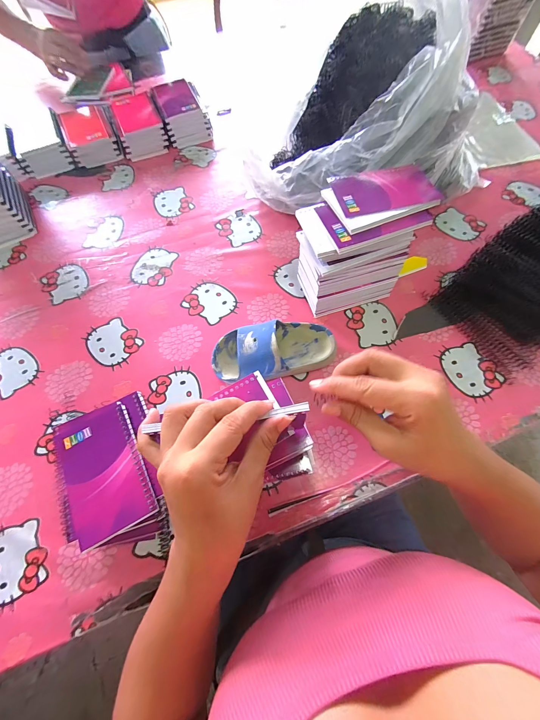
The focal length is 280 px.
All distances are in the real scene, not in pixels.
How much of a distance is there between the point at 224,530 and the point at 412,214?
397mm

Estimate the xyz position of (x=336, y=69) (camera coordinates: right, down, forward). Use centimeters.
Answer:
(9.9, -43.4, 41.4)

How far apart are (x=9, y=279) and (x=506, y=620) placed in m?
0.75

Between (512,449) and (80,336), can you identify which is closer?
(80,336)

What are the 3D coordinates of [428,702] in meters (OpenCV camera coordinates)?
(0.082, 0.178, 0.145)

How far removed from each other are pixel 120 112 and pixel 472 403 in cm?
83.9

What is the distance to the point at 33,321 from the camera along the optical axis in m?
0.46

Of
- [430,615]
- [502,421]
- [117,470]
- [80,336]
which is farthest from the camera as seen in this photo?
[80,336]

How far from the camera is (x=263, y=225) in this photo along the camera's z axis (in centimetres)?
52.5

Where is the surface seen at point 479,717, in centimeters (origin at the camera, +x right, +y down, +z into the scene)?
(10.2, 17.4, 13.5)

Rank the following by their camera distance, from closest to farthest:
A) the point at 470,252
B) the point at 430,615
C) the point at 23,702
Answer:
the point at 430,615
the point at 470,252
the point at 23,702

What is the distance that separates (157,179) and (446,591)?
0.75 m

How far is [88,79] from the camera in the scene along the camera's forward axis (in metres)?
0.73

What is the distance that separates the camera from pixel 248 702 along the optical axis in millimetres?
169

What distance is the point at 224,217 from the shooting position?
53.6 cm

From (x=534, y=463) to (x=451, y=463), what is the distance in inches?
54.77

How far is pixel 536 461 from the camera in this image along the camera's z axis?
3.763ft

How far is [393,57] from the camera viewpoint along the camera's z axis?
1.231 feet

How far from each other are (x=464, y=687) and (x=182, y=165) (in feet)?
2.59

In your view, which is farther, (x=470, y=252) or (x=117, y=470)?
(x=470, y=252)

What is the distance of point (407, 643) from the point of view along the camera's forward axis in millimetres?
167

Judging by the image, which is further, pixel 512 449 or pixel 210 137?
pixel 512 449

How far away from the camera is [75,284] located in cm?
47.9
